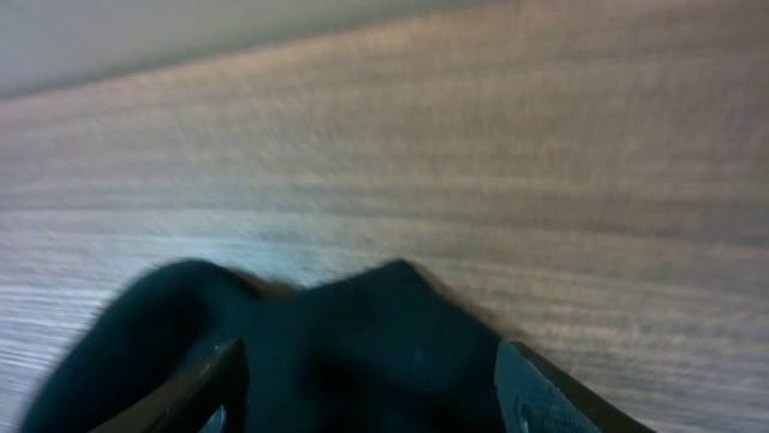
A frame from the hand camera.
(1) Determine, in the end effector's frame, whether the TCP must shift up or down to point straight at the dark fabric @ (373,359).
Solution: down
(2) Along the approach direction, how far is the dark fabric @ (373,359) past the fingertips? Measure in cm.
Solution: 2.2 cm
